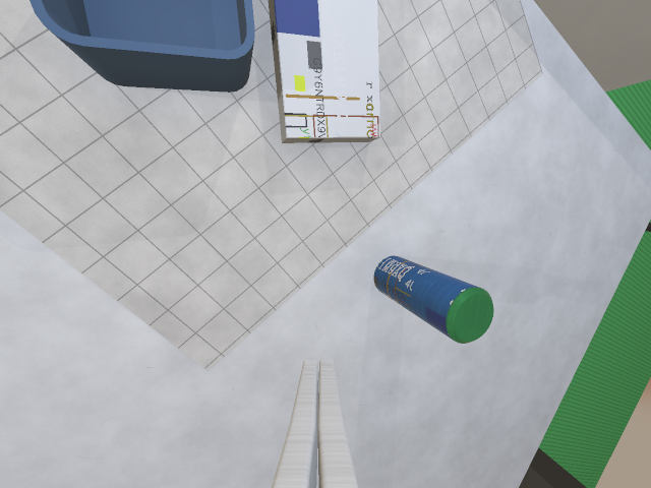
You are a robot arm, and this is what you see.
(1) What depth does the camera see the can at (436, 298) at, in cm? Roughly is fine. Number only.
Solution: 24
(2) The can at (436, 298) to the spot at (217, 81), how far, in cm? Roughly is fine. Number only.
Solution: 27
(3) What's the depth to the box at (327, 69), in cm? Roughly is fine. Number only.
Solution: 25
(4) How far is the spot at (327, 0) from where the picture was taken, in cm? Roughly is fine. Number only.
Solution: 24
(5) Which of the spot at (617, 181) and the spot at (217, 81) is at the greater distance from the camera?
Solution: spot at (617, 181)
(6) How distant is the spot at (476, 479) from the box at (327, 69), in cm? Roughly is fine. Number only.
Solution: 73
